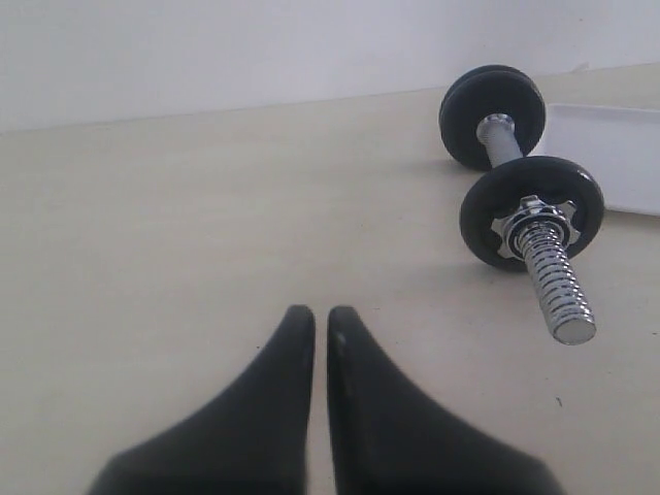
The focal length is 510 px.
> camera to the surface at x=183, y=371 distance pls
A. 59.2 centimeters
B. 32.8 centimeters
B. 32.8 centimeters
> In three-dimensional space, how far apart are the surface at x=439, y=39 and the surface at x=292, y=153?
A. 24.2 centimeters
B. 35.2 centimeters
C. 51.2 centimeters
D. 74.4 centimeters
A. 24.2 centimeters
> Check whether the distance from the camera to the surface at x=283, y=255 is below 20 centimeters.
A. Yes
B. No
B. No
